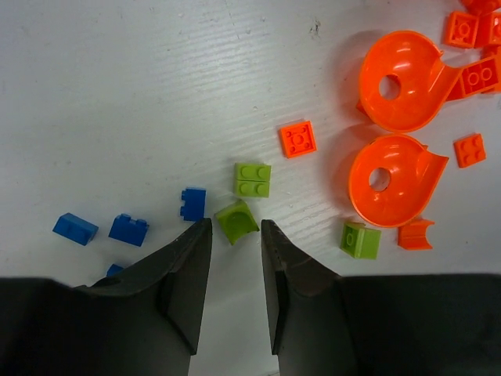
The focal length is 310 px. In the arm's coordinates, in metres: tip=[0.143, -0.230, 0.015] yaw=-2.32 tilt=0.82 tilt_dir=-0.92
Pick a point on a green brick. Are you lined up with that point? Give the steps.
Green brick: at (236, 218)
Spot straight below the gripper: (239, 224)
Gap right in the picture ≈ -0.003 m
Gap up in the picture ≈ 0.003 m
Picture right, in the arm's axes = (cos(yaw), sin(yaw)) = (cos(-2.32), sin(-2.32)) = (-0.681, -0.732)
Picture up, in the arm's axes = (-sin(yaw), cos(yaw)) = (0.732, -0.681)
Move = gap right × picture right + gap up × picture up = -0.003 × (-0.681, -0.732) + 0.003 × (0.732, -0.681) = (0.004, 0.000) m
Target = tip + move = (0.143, -0.230) + (0.004, 0.000) = (0.147, -0.230) m
Length of the move = √(0.004² + 0.000²) = 0.004 m
Lined up (within 0.02 m)? 0.004 < 0.02, so yes
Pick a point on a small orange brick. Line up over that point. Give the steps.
Small orange brick: at (468, 148)
Spot straight below the gripper: (239, 224)
Gap right in the picture ≈ 0.132 m
Gap up in the picture ≈ 0.038 m
Picture right, in the arm's axes = (cos(yaw), sin(yaw)) = (cos(-2.32), sin(-2.32)) = (-0.681, -0.732)
Picture up, in the arm's axes = (-sin(yaw), cos(yaw)) = (0.732, -0.681)
Move = gap right × picture right + gap up × picture up = 0.132 × (-0.681, -0.732) + 0.038 × (0.732, -0.681) = (-0.062, -0.123) m
Target = tip + move = (0.143, -0.230) + (-0.062, -0.123) = (0.081, -0.353) m
Length of the move = √((-0.062)² + (-0.123)²) = 0.138 m
Lined up before the move (within 0.02 m)? 0.138 ≥ 0.02, so no
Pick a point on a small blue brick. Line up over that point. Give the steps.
Small blue brick: at (70, 226)
Spot straight below the gripper: (239, 224)
Gap right in the picture ≈ -0.078 m
Gap up in the picture ≈ 0.002 m
Picture right, in the arm's axes = (cos(yaw), sin(yaw)) = (cos(-2.32), sin(-2.32)) = (-0.681, -0.732)
Picture up, in the arm's axes = (-sin(yaw), cos(yaw)) = (0.732, -0.681)
Move = gap right × picture right + gap up × picture up = -0.078 × (-0.681, -0.732) + 0.002 × (0.732, -0.681) = (0.055, 0.056) m
Target = tip + move = (0.143, -0.230) + (0.055, 0.056) = (0.198, -0.174) m
Length of the move = √(0.055² + 0.056²) = 0.078 m
Lined up before the move (within 0.02 m)? 0.078 ≥ 0.02, so no
